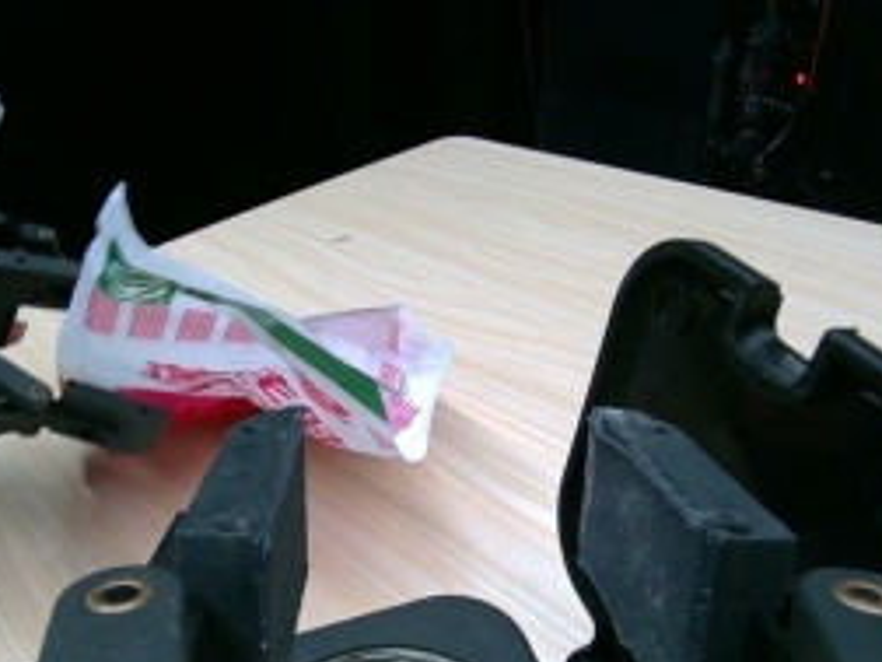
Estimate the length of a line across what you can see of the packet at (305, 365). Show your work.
Real span ≈ 14.5 cm
Endpoints: (79, 277), (431, 414)
Apparent span = √((431 - 79)² + (414 - 277)²) = 378 px
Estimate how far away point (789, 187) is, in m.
1.80
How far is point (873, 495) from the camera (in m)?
0.09
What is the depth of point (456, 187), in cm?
60.1
